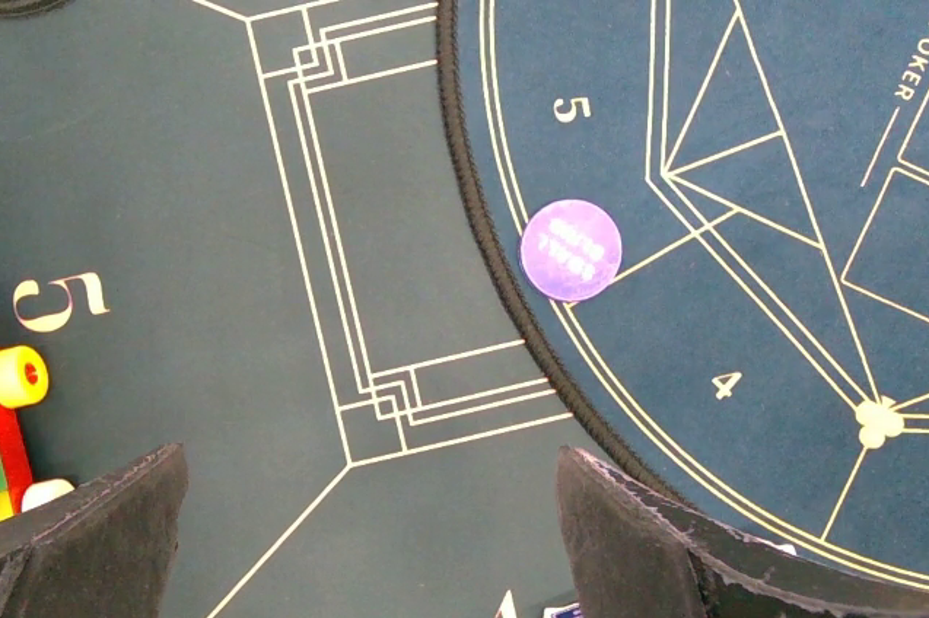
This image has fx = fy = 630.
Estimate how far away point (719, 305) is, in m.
0.297
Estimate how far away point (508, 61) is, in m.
0.293
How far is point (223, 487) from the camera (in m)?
0.305
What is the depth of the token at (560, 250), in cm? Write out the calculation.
True size ≈ 4.7 cm
Endpoints: (519, 250), (620, 250)
Apparent size = 620 - 519 = 101 px
Depth = focal length * true size / apparent size = 630 * 4.7 / 101 = 29.3 cm
